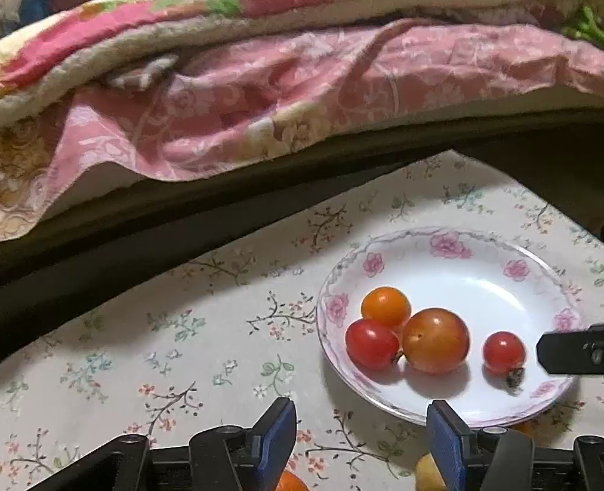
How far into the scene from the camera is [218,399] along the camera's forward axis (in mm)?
284

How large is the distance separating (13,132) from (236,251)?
0.23m

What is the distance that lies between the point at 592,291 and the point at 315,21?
0.36 meters

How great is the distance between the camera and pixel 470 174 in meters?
0.45

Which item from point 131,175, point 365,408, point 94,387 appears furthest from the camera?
point 131,175

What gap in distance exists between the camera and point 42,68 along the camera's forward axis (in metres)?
0.30

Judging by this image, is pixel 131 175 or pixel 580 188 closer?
pixel 131 175

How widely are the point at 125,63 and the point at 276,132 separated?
141 mm

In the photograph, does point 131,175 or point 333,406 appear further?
point 131,175

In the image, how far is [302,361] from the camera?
0.998ft

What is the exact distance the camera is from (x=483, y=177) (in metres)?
0.45

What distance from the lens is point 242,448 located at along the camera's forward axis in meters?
0.10

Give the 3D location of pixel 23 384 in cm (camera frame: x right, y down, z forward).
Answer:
(-23.4, 10.3, 30.2)

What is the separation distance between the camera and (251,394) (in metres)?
0.29

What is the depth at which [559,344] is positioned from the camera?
160mm

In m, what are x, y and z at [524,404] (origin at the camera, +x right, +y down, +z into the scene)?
(0.131, 0.092, 0.227)

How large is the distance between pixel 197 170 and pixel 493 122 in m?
0.33

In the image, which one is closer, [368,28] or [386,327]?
[386,327]

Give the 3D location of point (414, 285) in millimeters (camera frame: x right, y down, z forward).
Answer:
(88, 30, 339)

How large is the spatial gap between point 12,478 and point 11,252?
0.19 metres

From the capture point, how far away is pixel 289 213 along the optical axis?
0.41 meters

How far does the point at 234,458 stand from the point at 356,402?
0.619 ft

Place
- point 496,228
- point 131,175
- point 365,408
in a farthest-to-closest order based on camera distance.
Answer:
point 496,228 > point 131,175 > point 365,408
